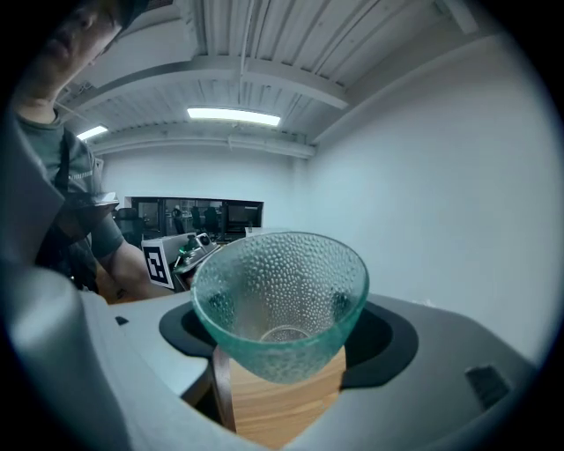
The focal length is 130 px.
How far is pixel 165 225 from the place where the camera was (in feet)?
8.189

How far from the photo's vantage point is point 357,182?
1.359 m

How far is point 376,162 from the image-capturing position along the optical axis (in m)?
1.082

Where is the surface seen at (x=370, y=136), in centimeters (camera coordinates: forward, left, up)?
(110.1, -93.4, 88.2)

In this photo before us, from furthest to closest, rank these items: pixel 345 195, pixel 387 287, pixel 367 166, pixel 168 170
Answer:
pixel 168 170, pixel 345 195, pixel 367 166, pixel 387 287

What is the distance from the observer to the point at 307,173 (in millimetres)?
2565

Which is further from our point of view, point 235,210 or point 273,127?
point 235,210

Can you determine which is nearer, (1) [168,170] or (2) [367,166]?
(2) [367,166]

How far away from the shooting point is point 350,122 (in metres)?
1.343

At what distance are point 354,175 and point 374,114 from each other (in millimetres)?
710

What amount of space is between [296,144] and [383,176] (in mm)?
1608

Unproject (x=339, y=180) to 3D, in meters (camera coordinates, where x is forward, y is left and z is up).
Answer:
(1.653, -0.779, 0.548)

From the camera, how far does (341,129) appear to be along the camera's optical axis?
151.8cm

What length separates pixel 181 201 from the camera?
248.8cm

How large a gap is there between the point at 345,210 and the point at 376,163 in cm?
65.7

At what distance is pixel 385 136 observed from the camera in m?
0.934

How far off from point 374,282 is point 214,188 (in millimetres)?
3026
